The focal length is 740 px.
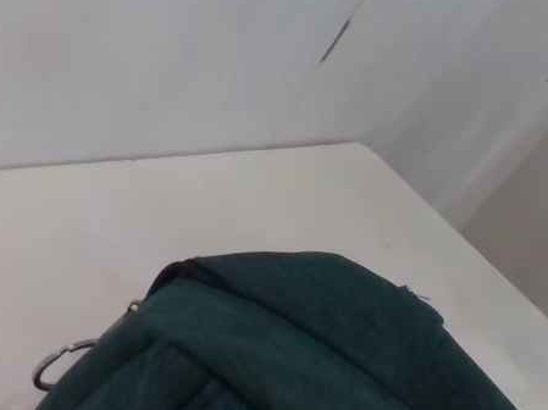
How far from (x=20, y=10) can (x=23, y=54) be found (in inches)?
1.24

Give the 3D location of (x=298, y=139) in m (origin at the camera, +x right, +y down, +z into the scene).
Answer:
(0.025, -0.067, 0.761)

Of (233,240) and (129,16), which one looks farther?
(233,240)

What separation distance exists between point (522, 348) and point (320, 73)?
0.333 m

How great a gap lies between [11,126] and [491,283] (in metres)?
0.539

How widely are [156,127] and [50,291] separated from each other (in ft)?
0.579

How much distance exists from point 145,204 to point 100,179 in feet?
0.119

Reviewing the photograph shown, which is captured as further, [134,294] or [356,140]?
[356,140]

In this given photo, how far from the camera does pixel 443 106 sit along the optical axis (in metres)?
0.995

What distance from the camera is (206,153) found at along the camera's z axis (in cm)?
65.5

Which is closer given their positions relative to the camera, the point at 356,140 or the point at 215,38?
the point at 215,38

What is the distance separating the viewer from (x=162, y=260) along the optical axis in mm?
516

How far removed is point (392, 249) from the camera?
28.77 inches

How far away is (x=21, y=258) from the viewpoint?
0.446 m

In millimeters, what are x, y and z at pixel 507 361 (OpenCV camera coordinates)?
(216, 146, 684)

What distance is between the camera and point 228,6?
518 mm

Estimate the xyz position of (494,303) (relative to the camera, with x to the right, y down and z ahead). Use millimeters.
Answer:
(231, 103, 770)

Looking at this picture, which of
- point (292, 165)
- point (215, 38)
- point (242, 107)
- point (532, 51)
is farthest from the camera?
point (532, 51)

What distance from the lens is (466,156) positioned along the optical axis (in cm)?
129.8

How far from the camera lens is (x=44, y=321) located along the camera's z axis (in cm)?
41.9

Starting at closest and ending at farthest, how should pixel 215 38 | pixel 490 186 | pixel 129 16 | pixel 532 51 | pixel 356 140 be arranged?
pixel 129 16 → pixel 215 38 → pixel 356 140 → pixel 532 51 → pixel 490 186

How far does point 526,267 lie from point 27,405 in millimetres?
1518

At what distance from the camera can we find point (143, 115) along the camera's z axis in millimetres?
548
